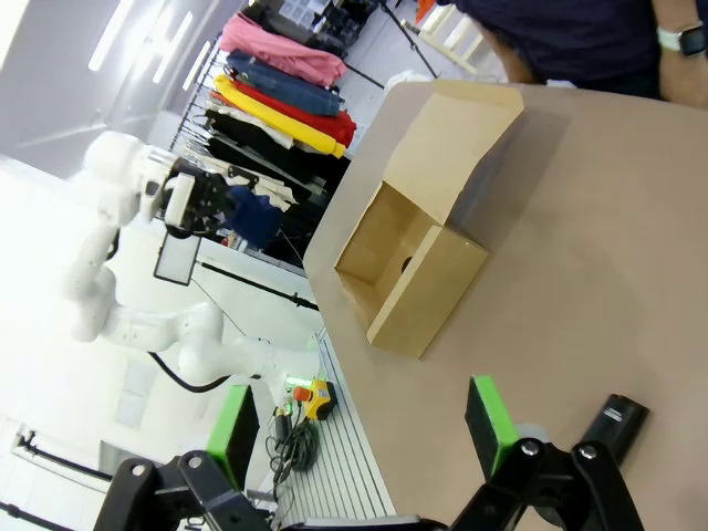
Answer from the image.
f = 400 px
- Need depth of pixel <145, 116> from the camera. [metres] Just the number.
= 4.872
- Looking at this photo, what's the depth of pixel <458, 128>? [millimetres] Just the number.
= 510
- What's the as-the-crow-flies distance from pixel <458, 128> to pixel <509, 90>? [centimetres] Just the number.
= 9.8
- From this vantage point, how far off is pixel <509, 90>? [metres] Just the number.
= 0.427
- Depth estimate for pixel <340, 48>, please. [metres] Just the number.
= 6.501
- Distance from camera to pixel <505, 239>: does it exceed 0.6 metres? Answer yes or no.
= no
